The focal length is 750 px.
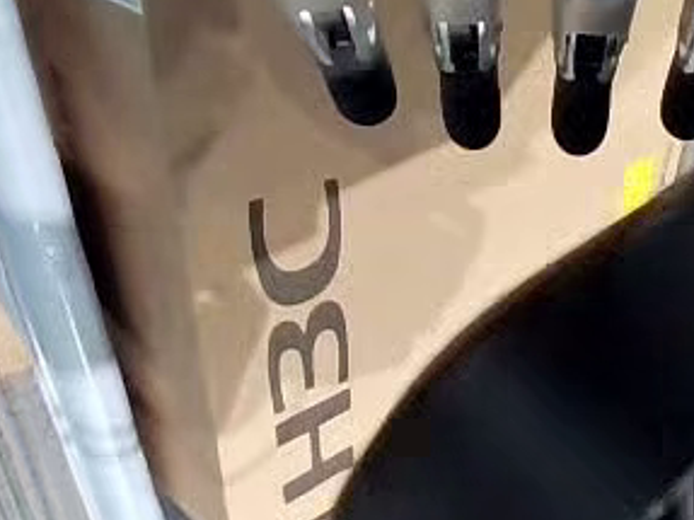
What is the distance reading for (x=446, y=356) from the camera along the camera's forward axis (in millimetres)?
143

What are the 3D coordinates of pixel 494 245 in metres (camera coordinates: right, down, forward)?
(0.070, -0.008, 0.355)

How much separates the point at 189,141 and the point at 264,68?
0.034 meters

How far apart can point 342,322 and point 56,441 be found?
2.276ft

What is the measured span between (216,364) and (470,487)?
0.190 m

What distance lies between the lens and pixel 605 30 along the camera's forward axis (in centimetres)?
13.8

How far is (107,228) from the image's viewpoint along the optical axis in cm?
32.4

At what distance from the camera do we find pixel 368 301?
32.7 cm

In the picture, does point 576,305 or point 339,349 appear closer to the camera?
point 576,305

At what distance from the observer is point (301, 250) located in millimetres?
303

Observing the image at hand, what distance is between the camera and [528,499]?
12.4 centimetres

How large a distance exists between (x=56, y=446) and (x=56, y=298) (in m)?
0.667

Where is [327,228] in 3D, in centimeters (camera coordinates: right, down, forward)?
(-0.6, -1.2, 30.3)

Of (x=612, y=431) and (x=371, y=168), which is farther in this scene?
(x=371, y=168)

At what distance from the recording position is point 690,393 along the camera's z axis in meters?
0.115

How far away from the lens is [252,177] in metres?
0.282

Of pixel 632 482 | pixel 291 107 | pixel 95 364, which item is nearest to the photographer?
pixel 632 482

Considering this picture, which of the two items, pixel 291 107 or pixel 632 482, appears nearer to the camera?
pixel 632 482

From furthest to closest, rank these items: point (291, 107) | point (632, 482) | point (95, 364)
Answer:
point (95, 364) > point (291, 107) > point (632, 482)

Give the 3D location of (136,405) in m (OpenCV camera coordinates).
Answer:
(-0.093, 0.067, 0.377)

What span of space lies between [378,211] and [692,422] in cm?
20.6

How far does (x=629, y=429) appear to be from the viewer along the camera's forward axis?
0.117m
